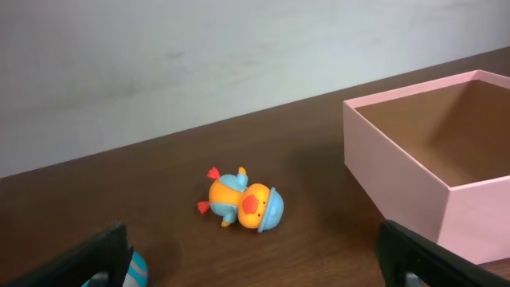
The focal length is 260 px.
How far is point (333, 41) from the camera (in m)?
0.59
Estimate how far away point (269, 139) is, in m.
0.50
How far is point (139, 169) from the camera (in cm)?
49.8
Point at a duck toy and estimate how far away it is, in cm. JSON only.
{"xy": [250, 203], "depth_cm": 29.1}
